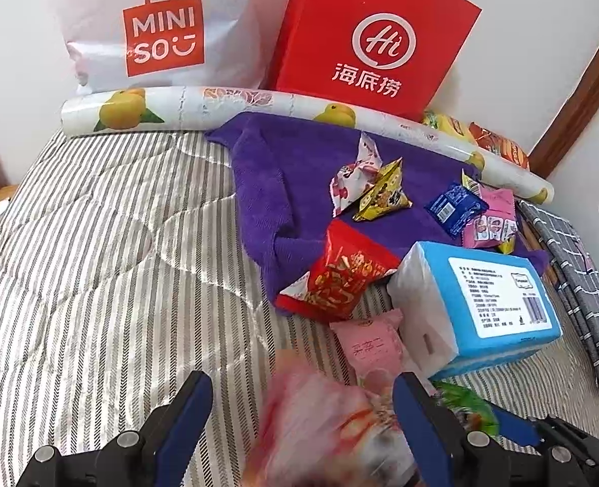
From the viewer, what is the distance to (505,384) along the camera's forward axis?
0.214 meters

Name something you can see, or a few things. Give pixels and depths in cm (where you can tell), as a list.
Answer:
- white Miniso bag (161,29)
- blue tissue pack (486,303): 18.9 cm
- red paper bag (374,29)
- lemon-print roll (207,105): 31.2 cm
- pale pink packet (374,344): 18.7 cm
- purple towel (278,181): 24.9 cm

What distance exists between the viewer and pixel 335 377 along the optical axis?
0.187 meters

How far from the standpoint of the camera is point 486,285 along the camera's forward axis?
0.201 meters

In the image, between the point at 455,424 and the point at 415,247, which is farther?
the point at 415,247

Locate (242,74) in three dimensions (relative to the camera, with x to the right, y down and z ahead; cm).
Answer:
(-7.0, -21.3, 34.5)

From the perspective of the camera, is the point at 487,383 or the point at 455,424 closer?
the point at 455,424

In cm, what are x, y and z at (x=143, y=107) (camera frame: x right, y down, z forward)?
(-16.8, -15.7, 29.0)

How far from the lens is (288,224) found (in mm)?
219

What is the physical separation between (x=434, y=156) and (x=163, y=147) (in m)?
0.352

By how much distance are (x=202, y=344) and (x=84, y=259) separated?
0.118 metres

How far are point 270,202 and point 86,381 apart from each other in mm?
174

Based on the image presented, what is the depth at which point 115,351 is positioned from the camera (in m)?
0.161

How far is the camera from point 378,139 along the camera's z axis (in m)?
0.380

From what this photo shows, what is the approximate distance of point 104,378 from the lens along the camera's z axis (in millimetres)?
148

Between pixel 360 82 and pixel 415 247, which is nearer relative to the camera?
pixel 415 247

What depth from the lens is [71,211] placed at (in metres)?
0.225

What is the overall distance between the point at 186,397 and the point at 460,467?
0.083 meters
